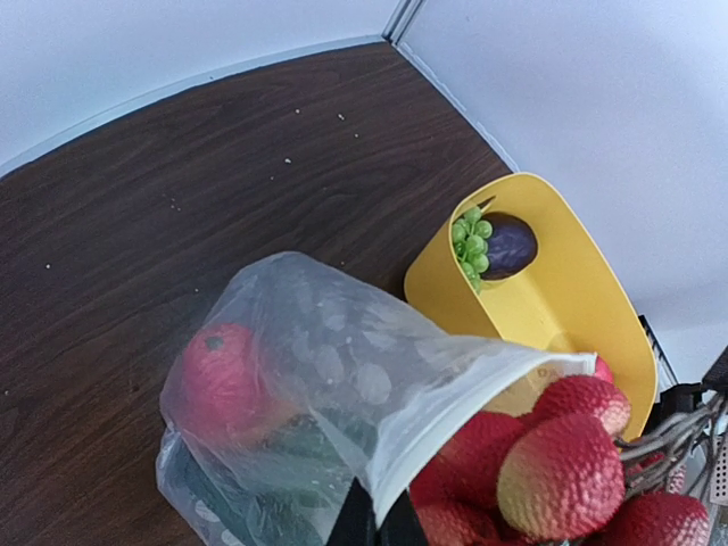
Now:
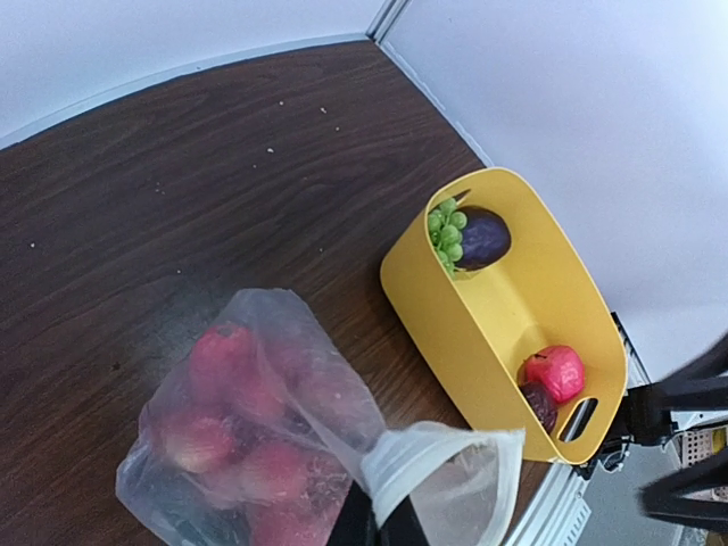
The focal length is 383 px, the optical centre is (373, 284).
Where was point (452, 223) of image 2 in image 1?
[477, 233]
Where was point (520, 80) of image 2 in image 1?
[542, 78]
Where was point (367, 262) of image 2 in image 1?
[390, 275]
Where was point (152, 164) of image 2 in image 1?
[167, 179]
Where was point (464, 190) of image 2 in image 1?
[489, 197]
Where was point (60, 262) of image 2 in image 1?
[77, 283]
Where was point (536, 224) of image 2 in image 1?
[563, 230]
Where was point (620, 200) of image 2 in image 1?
[647, 201]
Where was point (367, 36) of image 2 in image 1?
[384, 38]
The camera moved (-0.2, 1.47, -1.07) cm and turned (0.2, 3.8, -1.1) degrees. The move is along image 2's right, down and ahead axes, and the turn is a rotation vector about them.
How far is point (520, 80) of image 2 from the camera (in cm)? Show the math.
In image 1: (542, 78)
Lens distortion: too large to triangulate
Depth by eye ≈ 53.0 cm
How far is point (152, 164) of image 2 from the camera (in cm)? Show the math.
In image 1: (167, 179)
Lens distortion: too large to triangulate
Depth by eye ≈ 34.3 cm
